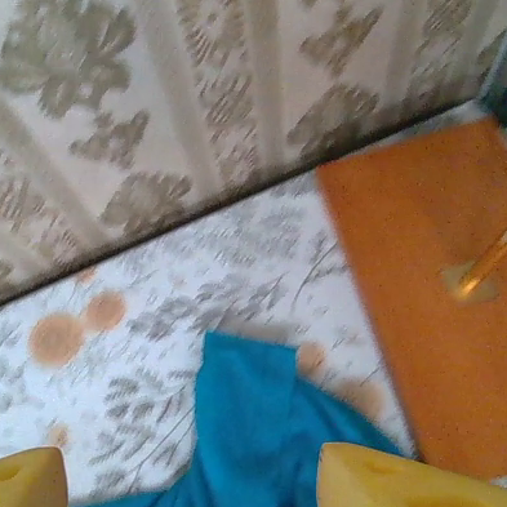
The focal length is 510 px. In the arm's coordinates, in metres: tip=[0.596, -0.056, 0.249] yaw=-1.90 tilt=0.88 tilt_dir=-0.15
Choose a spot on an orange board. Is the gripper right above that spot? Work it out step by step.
Orange board: pixel (440, 292)
Where the gripper would land: (268, 493)
Error right in the image ≈ 0.111 m
Error up in the image ≈ 0.110 m
Image right, in the arm's axes = (cos(yaw), sin(yaw)) = (cos(-1.90), sin(-1.90)) = (-0.323, -0.946)
Image up, in the arm's axes = (-sin(yaw), cos(yaw)) = (0.946, -0.323)
Move = error right · image right + error up · image up = 0.111 · (-0.323, -0.946) + 0.110 · (0.946, -0.323) = (0.068, -0.141) m
Goal = tip + move = (0.596, -0.056) + (0.068, -0.141) = (0.664, -0.197) m
Distance to move = √(0.068² + (-0.141)²) = 0.157 m
Lined up (within 0.02 m)? 0.157 ≥ 0.02, so no
